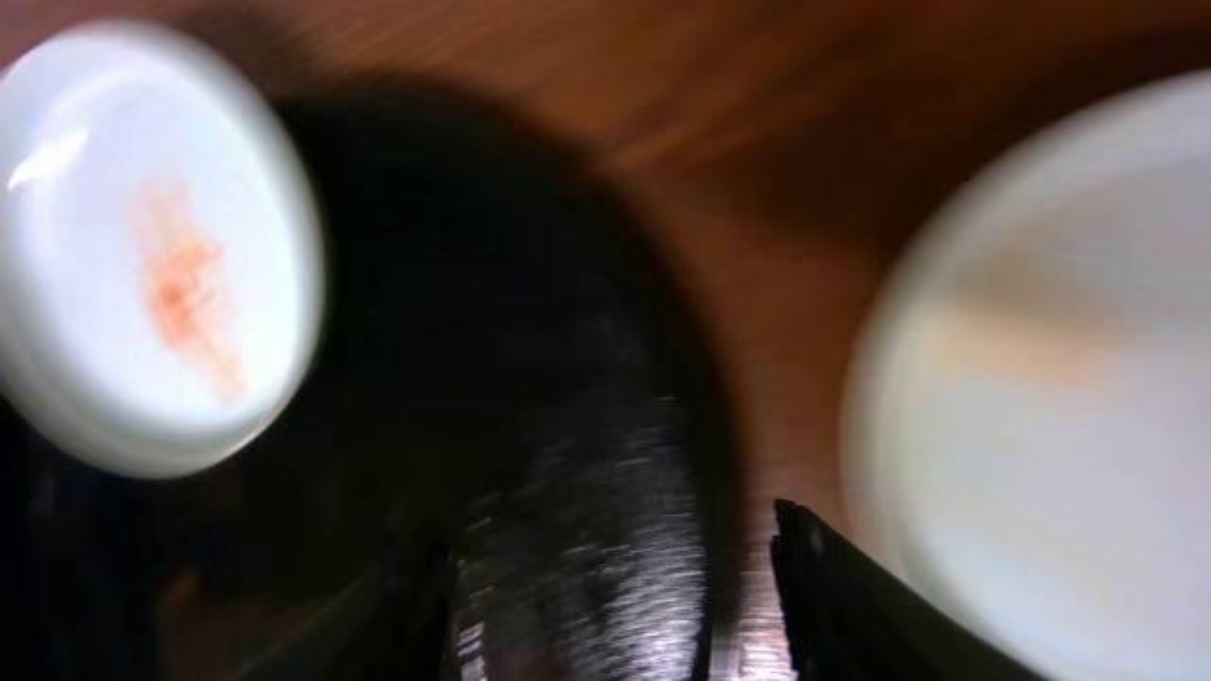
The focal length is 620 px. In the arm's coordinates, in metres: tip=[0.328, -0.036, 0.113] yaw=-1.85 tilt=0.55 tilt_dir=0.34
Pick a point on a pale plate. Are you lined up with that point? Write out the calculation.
Pale plate: at (161, 261)
Going straight down, the gripper lands at: (721, 445)
Gap right in the picture ≈ -0.256 m
Gap up in the picture ≈ 0.070 m
Picture right, in the arm's axes = (cos(yaw), sin(yaw)) = (cos(-1.85), sin(-1.85)) = (-0.276, -0.961)
Picture up, in the arm's axes = (-sin(yaw), cos(yaw)) = (0.961, -0.276)
Move = gap right × picture right + gap up × picture up = -0.256 × (-0.276, -0.961) + 0.070 × (0.961, -0.276) = (0.138, 0.227) m
Goal = tip + move = (0.328, -0.036) + (0.138, 0.227) = (0.466, 0.191) m
Distance to move = √(0.138² + 0.227²) = 0.266 m
Lined up (within 0.02 m)? 0.266 ≥ 0.02, so no
